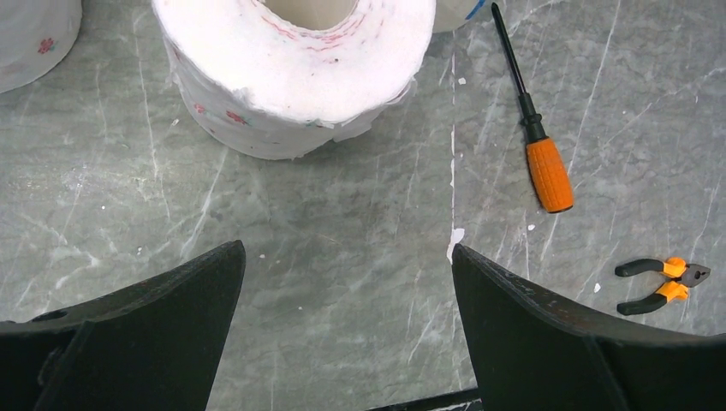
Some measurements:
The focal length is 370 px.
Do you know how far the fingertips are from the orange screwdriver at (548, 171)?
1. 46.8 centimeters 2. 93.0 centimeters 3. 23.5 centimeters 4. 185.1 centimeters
3
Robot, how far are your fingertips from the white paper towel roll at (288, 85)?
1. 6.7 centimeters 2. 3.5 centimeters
1
